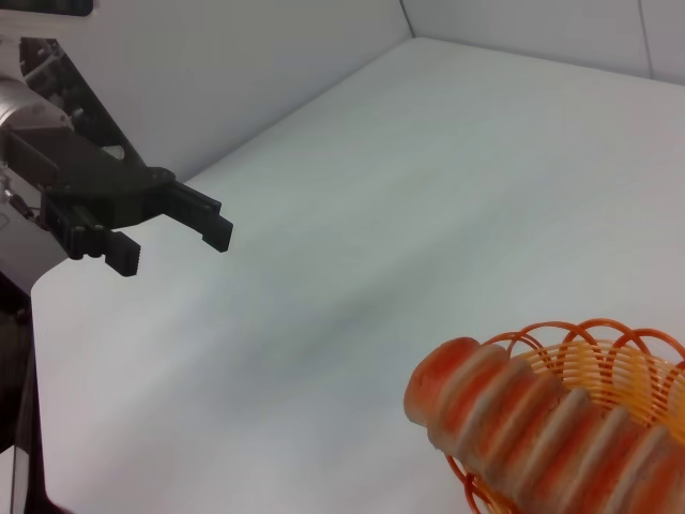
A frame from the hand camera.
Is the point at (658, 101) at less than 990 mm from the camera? yes
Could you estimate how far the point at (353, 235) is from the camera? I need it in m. Estimated at 0.576 m.
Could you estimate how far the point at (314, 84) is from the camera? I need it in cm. Maybe 87.1 cm.
